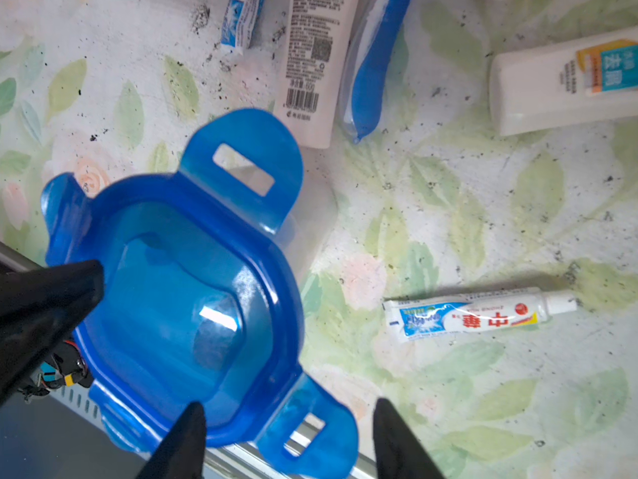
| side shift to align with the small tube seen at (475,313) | Right: 11 cm |
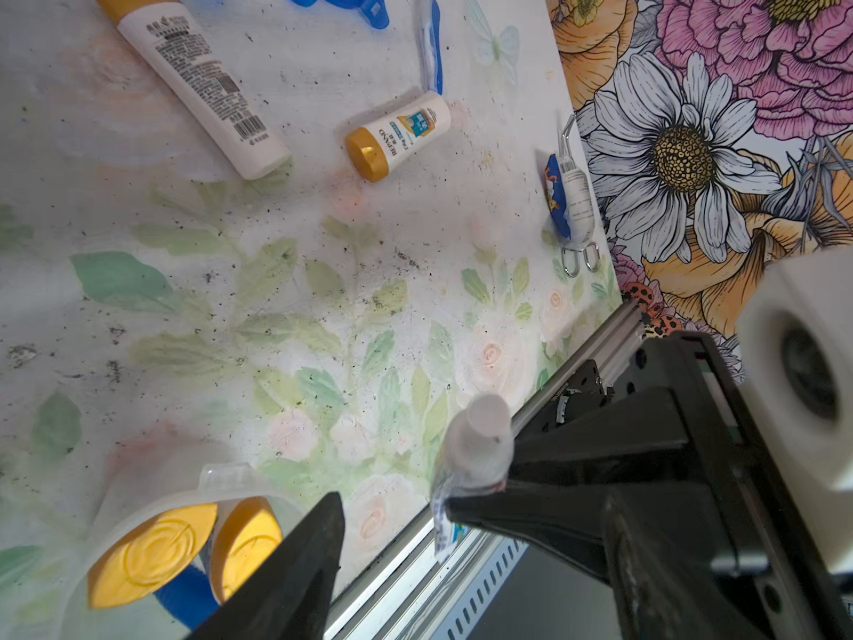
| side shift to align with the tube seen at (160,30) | Left: 20 cm |
